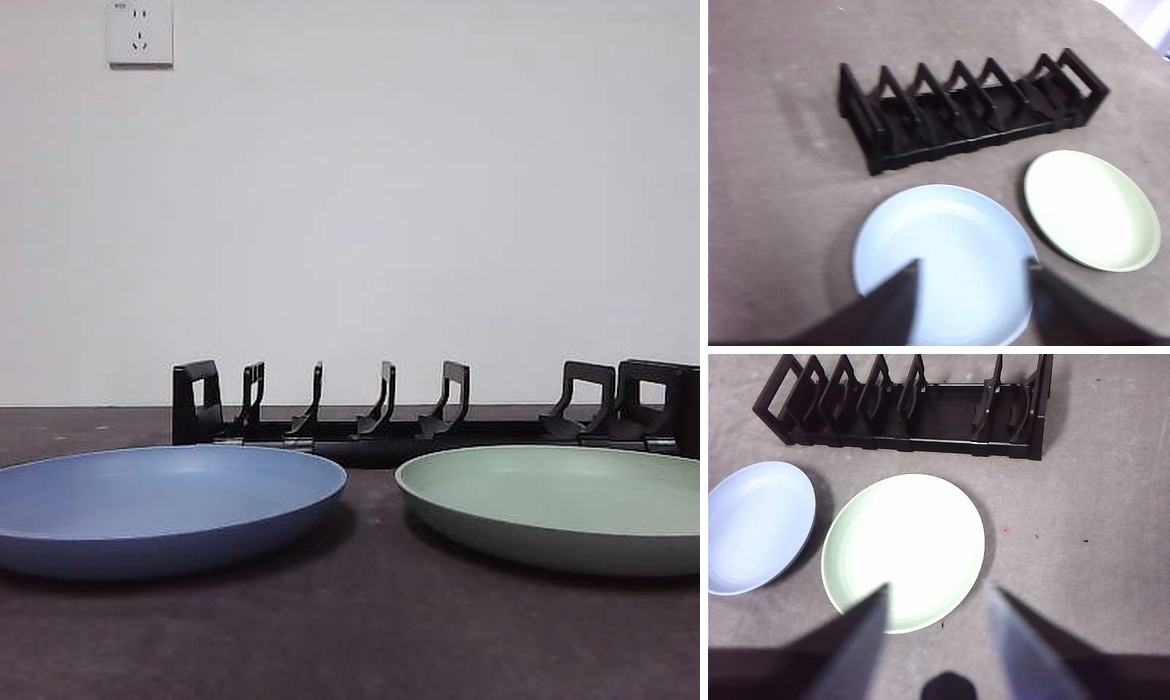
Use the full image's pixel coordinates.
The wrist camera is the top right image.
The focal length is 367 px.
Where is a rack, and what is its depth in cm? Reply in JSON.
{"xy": [968, 109], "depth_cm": 55.9}
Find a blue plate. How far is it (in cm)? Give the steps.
Pixel: (942, 267)
Opposite edges: (885, 199), (1014, 340)
Size in pixels = sqrt((1014 - 885)^2 + (340 - 199)^2) = 191 px
Actual size: about 19.9 cm
Distance = focal length * actual size / size in pixels = 367 * 19.9 / 191 = 38.2 cm
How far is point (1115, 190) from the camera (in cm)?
57.2
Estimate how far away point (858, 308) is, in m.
0.09
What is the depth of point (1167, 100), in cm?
80.7
